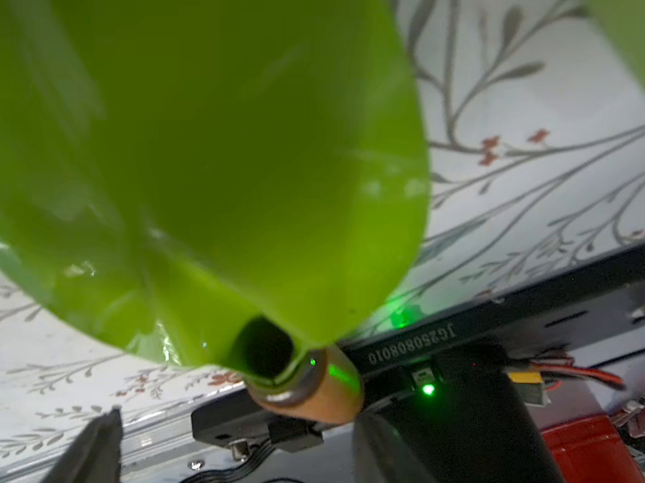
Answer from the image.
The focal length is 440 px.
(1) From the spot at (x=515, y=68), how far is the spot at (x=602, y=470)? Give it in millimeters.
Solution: 509
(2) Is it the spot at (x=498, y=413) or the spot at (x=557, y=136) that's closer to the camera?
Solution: spot at (x=557, y=136)
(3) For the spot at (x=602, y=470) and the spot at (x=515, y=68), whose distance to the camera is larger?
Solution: spot at (x=602, y=470)
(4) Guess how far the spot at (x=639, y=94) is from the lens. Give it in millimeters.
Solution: 100
